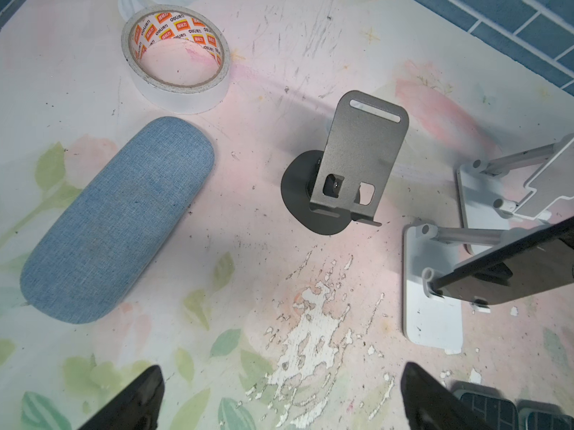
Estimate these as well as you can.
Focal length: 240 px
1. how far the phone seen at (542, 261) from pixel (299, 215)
Around 174 millimeters
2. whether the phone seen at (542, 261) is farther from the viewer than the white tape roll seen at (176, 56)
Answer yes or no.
No
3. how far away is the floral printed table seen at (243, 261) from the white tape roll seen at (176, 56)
Around 207 millimeters
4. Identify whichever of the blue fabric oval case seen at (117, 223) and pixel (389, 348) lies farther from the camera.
Pixel (389, 348)
